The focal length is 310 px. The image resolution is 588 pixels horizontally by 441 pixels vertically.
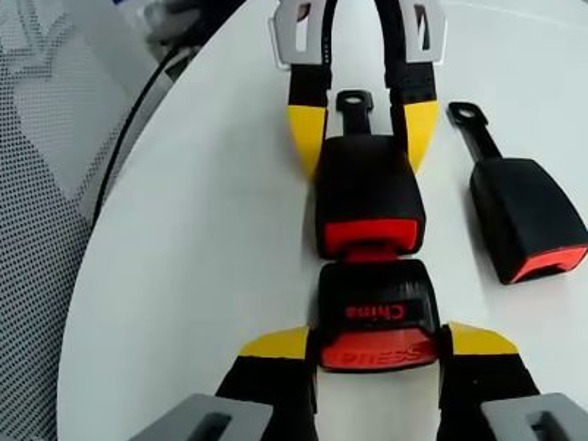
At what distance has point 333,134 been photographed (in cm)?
21.8

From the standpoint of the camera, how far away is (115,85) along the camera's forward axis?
0.262 metres

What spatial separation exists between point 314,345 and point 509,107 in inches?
10.08

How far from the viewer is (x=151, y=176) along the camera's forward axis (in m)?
0.222

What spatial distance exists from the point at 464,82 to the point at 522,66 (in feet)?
0.363

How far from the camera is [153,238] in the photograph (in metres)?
0.186

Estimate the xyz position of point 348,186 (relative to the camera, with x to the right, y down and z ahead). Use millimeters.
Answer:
(26, -16, 148)

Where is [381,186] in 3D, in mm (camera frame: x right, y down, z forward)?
(42, -16, 145)

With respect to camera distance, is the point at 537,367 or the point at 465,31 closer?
the point at 537,367

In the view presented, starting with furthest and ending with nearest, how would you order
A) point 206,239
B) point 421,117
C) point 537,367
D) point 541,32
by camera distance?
1. point 541,32
2. point 206,239
3. point 421,117
4. point 537,367

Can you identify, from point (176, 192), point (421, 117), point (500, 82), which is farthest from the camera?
point (500, 82)

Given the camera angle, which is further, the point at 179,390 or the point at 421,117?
the point at 421,117

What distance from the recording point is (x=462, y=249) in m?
0.149

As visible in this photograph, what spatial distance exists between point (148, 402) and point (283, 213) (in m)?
0.132

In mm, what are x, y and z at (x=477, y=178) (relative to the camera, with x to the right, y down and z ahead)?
(101, -23, 151)

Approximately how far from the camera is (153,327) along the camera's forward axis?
0.150m

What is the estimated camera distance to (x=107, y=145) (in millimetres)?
259

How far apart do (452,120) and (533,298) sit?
15.1 cm

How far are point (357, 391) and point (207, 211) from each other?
0.438ft

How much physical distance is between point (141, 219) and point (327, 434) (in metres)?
0.170

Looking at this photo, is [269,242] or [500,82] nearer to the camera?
[269,242]

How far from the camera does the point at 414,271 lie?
0.407ft

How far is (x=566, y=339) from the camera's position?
105 mm
